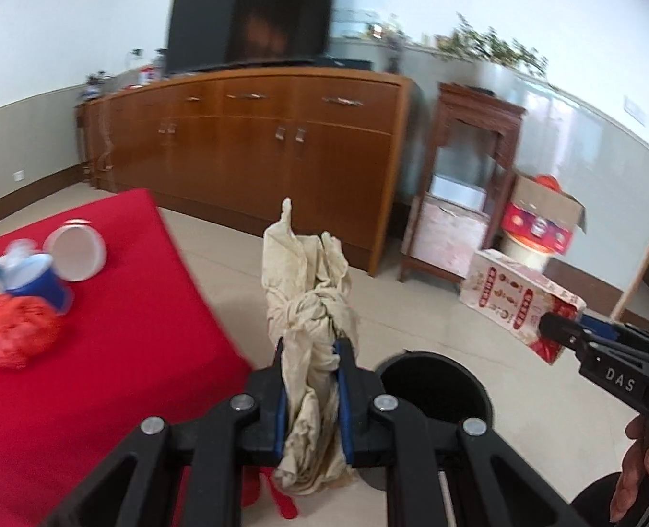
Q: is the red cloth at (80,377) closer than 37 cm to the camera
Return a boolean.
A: True
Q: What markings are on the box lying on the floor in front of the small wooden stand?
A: It has red panels with pale writing on a light, patterned background.
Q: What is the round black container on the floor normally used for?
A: Holding trash
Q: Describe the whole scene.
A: A gripper holds up a twisted, cream-colored cloth-like item in a room with a pale tiled floor. A table with a red covering and some cups is on the left, and a long wooden cabinet with a screen on top stands behind. On the right are a small wooden stand, some boxes and a plant.
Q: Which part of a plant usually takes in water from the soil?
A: The roots
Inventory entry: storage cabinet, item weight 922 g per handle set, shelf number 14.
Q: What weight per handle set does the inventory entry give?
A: The entry gives a weight of 922 g per handle set.
